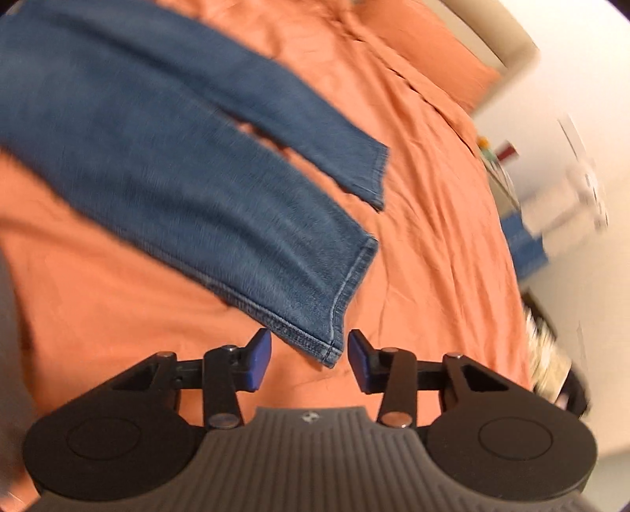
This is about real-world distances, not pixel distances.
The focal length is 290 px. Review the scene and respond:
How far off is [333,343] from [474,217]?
1.539 feet

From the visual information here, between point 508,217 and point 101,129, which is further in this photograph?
point 508,217

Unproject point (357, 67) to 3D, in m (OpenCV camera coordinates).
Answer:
(0.104, -0.460, 0.566)

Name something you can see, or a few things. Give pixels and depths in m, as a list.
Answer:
- orange pillow [453,67]: 0.857 m
- jeans [158,158]: 0.220 m
- sheet [433,236]: 0.421 m

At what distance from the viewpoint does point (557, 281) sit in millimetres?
1498

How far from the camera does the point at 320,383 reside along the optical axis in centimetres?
23.7

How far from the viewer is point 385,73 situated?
2.083 ft

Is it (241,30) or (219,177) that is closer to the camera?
(219,177)

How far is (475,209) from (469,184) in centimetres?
8.9

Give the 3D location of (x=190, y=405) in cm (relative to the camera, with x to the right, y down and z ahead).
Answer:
(-7.7, 8.8, 15.9)

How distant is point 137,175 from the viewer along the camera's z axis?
0.196 meters

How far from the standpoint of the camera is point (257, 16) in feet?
1.452

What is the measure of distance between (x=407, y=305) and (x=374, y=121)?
342 mm

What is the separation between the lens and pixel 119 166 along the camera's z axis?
0.636ft

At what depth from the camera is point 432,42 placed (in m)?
0.804

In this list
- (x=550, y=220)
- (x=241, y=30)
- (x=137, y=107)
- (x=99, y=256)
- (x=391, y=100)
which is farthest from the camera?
(x=550, y=220)

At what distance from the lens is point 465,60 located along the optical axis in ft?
2.807

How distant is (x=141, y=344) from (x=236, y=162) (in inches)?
7.34
